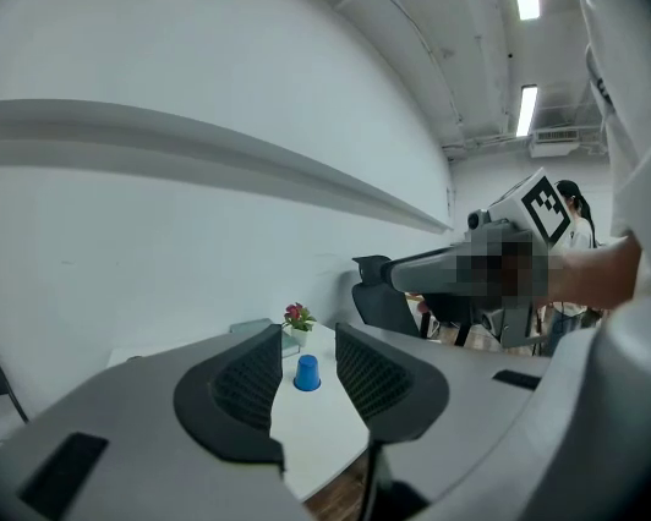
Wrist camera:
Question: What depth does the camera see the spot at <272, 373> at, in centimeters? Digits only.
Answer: 10.6

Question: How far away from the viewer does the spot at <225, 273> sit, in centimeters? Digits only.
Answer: 64.0

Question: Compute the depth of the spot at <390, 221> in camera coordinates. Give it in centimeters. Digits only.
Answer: 158.0

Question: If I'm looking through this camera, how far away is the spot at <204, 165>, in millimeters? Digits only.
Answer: 528

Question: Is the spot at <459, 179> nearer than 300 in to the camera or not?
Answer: Yep

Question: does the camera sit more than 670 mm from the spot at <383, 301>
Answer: Yep

